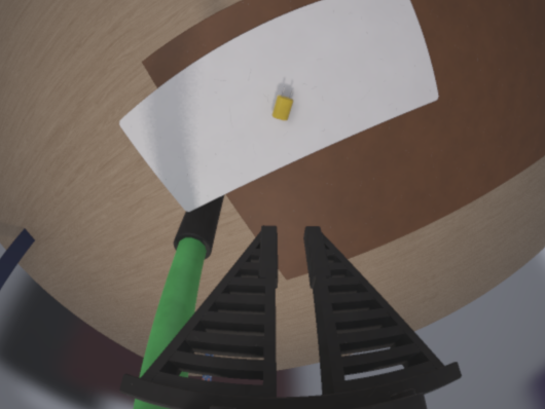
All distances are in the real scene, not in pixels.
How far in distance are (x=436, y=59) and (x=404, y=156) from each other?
207 mm

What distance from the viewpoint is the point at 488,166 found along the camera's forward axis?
1.381ft

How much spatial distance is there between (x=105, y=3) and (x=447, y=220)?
3.045 metres

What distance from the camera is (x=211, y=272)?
1958 millimetres

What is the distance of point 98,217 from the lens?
61.92 inches

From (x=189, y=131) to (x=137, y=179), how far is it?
1.295 meters

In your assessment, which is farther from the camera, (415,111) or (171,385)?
(415,111)

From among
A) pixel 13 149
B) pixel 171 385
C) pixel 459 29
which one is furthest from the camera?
pixel 13 149

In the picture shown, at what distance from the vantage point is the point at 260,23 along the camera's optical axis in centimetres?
27.3

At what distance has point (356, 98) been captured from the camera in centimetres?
34.3

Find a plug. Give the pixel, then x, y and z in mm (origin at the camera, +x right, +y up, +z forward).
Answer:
[283,107], at (16, 145, 329)

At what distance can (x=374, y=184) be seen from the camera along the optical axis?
1.453 feet

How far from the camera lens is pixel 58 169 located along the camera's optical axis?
50.81 inches

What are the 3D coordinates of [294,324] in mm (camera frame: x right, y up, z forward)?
(273, -1458, 2591)

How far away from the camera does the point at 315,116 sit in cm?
36.1

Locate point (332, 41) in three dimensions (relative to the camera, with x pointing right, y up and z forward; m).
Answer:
(0.093, 0.248, 0.289)

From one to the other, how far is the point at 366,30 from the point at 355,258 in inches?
74.67

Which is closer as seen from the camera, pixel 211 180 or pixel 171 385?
pixel 171 385
